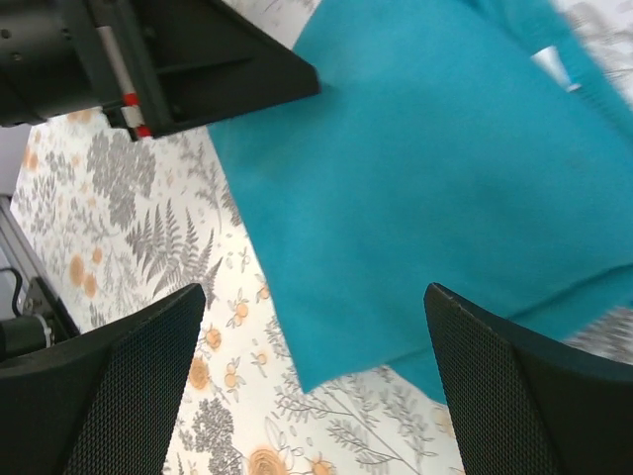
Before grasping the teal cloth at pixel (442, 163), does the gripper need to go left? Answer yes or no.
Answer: no
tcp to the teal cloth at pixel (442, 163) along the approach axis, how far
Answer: Roughly 8.1 cm.
